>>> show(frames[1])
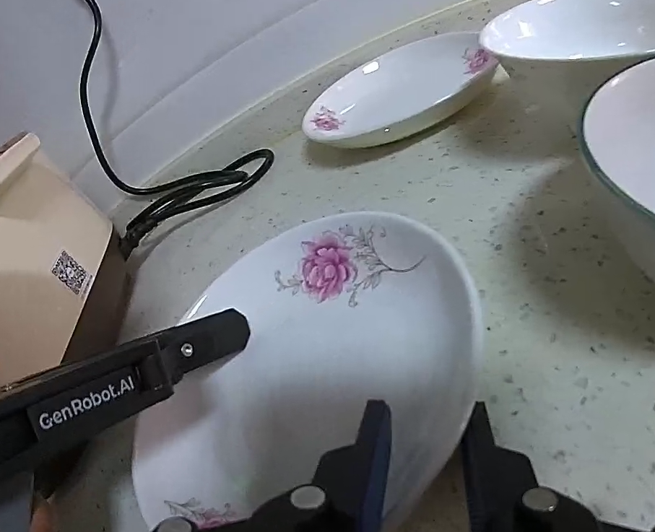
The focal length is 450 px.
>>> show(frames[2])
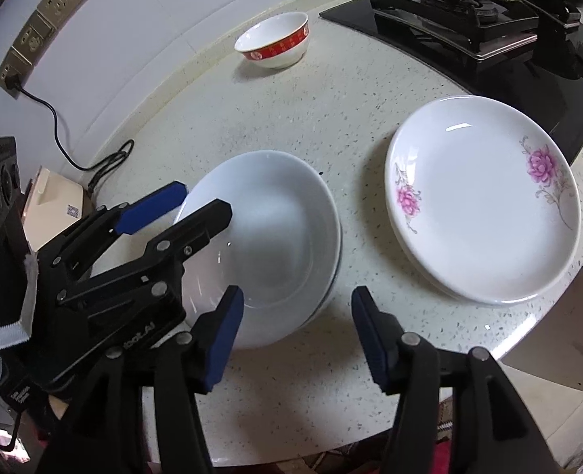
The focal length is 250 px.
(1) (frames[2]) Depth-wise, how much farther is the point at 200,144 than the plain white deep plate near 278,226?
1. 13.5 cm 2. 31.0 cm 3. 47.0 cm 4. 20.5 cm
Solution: 1. 13.5 cm
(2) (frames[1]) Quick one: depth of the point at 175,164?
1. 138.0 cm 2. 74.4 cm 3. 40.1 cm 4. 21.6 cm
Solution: 3. 40.1 cm
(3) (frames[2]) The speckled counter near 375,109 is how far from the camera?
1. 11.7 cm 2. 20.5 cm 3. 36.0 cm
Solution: 2. 20.5 cm
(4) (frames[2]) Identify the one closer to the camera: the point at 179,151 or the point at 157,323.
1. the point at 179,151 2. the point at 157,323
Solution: 2. the point at 157,323
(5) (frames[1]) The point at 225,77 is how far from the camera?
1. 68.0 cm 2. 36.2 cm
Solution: 2. 36.2 cm
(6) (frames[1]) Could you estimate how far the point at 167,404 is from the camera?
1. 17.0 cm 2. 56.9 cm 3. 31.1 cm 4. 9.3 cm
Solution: 1. 17.0 cm
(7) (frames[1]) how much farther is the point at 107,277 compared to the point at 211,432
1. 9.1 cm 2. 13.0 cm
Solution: 2. 13.0 cm
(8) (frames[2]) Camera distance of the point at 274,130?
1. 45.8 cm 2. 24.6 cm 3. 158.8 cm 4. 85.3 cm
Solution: 2. 24.6 cm
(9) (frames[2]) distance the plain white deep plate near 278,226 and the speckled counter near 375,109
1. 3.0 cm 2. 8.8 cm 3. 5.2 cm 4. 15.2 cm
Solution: 4. 15.2 cm
